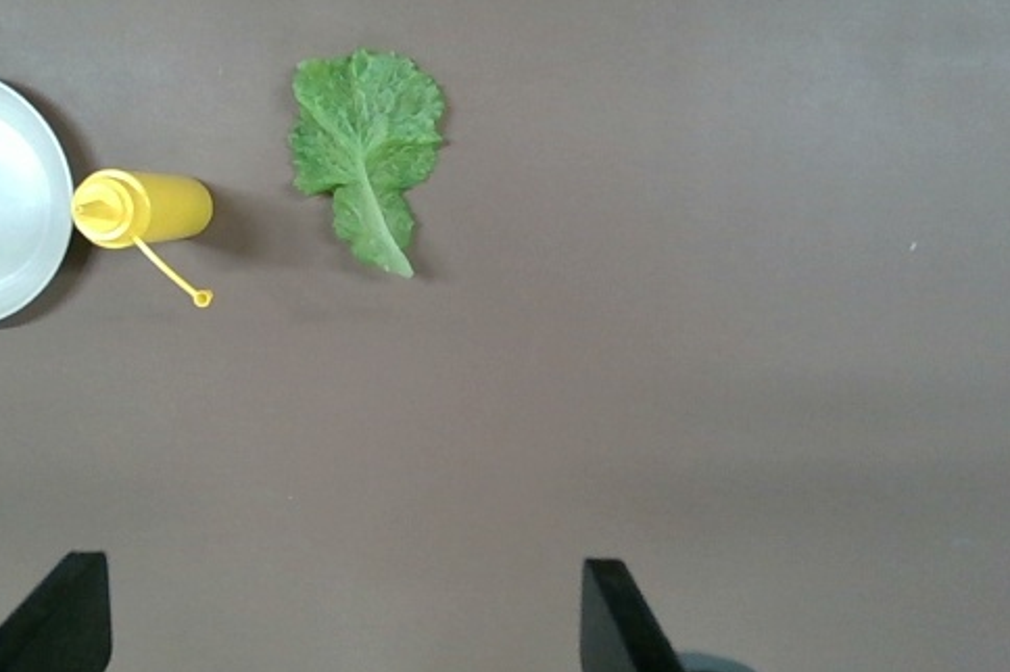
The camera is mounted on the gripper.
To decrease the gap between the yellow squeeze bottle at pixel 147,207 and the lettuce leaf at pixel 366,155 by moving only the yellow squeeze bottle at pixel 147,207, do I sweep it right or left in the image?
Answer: right
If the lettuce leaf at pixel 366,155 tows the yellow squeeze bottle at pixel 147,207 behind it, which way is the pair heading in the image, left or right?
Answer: right
